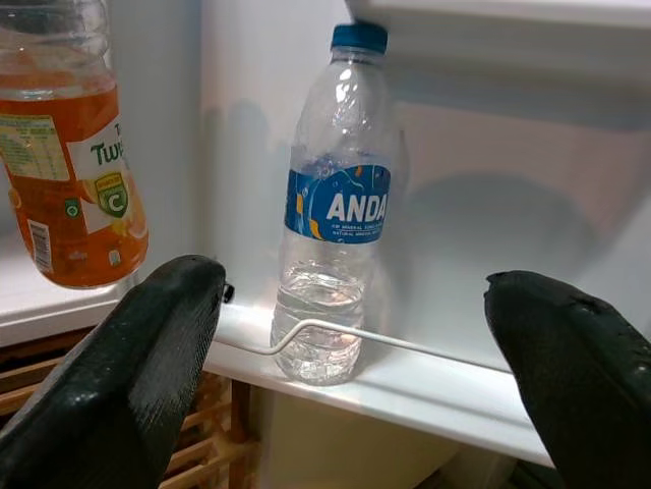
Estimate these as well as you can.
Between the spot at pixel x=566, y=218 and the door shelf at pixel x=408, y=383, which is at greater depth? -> The door shelf at pixel x=408, y=383
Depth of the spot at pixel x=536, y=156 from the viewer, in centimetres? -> 22.5 centimetres
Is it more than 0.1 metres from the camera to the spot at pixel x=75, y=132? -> Yep
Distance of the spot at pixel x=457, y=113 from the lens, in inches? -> 8.9 inches
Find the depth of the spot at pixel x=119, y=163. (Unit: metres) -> 0.207 metres
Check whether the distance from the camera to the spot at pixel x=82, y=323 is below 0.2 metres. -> Nope
